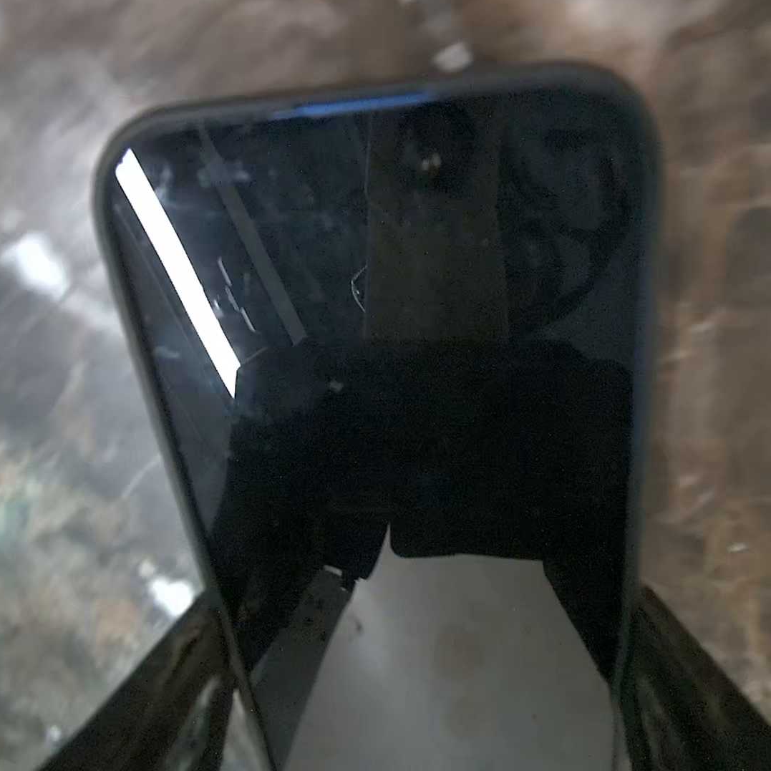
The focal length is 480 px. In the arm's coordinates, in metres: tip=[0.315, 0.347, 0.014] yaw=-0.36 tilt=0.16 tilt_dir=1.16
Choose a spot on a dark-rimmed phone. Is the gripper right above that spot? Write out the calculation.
Dark-rimmed phone: pixel (411, 247)
Going straight down, the gripper lands at: (422, 608)
Offset right in the picture ~ -0.002 m
Offset up in the picture ~ 0.067 m
Picture right, in the arm's axes = (cos(yaw), sin(yaw)) = (cos(-0.36), sin(-0.36)) = (0.936, -0.352)
Picture up, in the arm's axes = (-sin(yaw), cos(yaw)) = (0.352, 0.936)
Move = offset right * picture right + offset up * picture up = -0.002 * (0.936, -0.352) + 0.067 * (0.352, 0.936) = (0.022, 0.063) m
New position = tip + move = (0.315, 0.347) + (0.022, 0.063) = (0.337, 0.410) m
Distance to move = sqrt(0.022**2 + 0.063**2) = 0.067 m
Lined up (within 0.02 m)? 0.067 >= 0.02, so no
